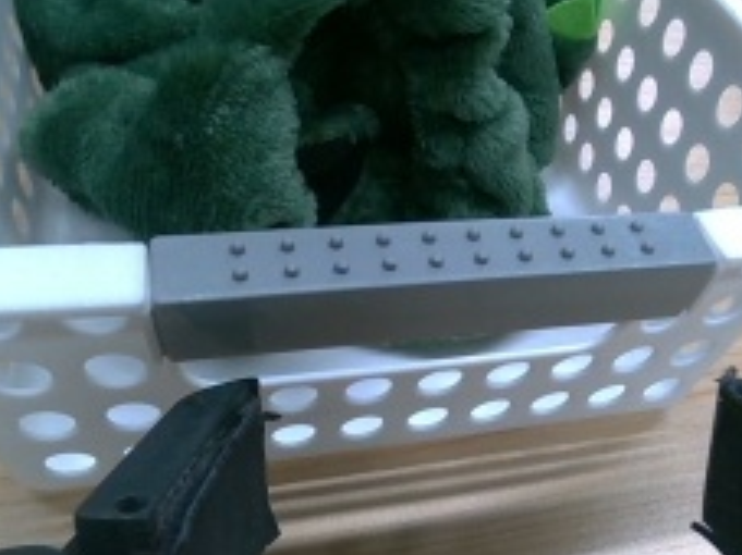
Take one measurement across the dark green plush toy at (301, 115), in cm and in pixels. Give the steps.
Real span ≈ 13.6 cm
Edges: (31, 115), (557, 115)
Apparent span = 557 - 31 = 526 px
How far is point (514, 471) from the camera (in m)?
0.166
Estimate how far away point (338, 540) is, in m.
0.150
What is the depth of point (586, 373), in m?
0.150
